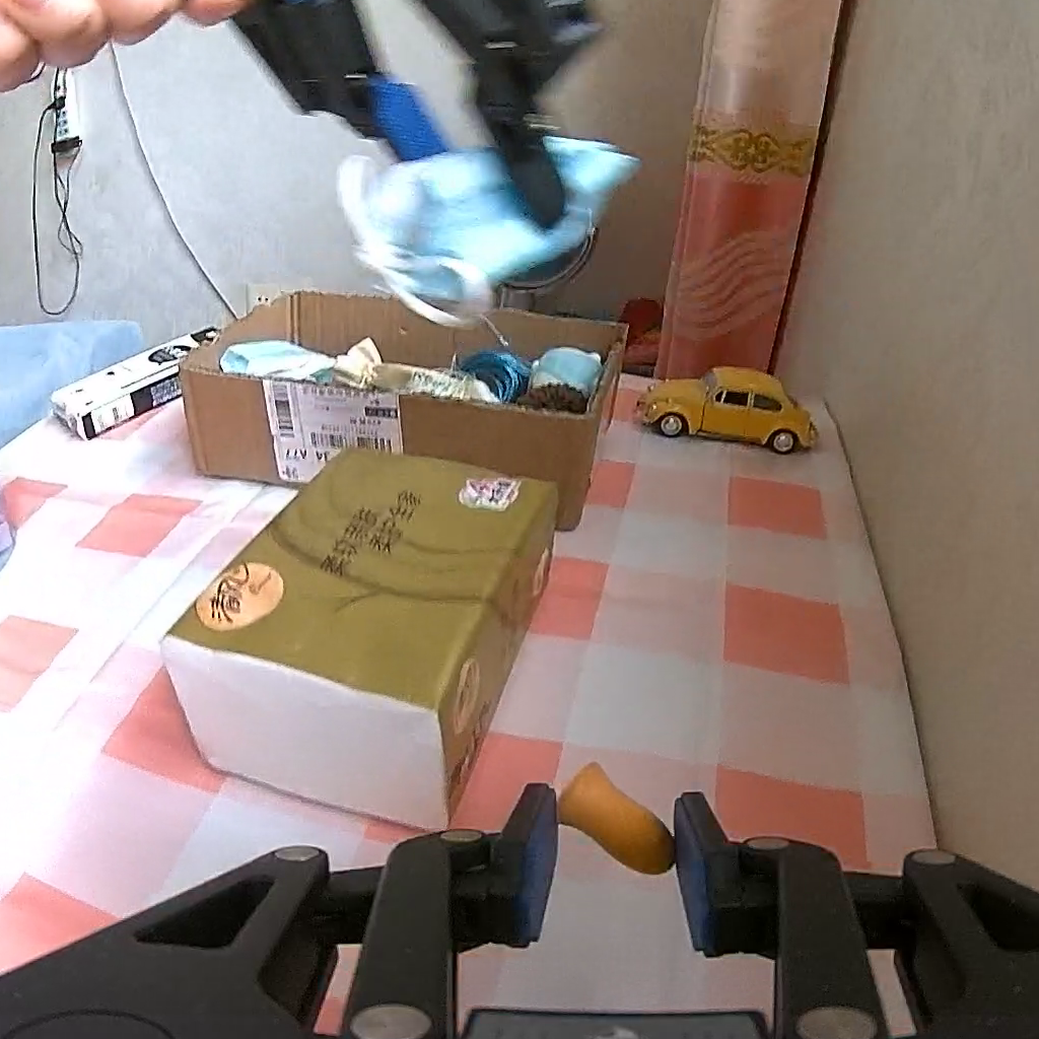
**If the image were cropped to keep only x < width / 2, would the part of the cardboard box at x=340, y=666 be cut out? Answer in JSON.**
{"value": "no"}

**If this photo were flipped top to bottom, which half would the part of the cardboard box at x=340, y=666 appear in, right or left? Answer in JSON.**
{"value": "left"}

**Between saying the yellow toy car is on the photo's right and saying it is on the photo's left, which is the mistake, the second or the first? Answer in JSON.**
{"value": "the second"}

